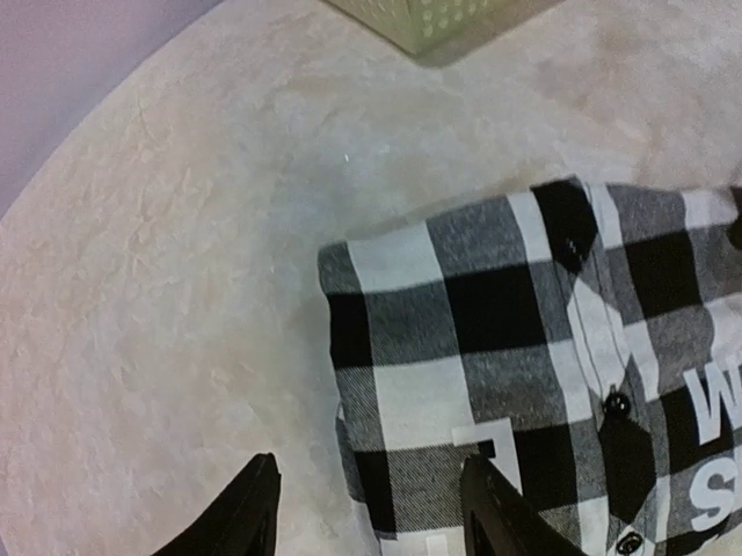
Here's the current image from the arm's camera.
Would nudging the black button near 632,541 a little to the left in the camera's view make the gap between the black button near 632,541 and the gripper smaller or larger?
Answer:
smaller
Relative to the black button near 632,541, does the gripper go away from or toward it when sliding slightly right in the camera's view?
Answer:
toward
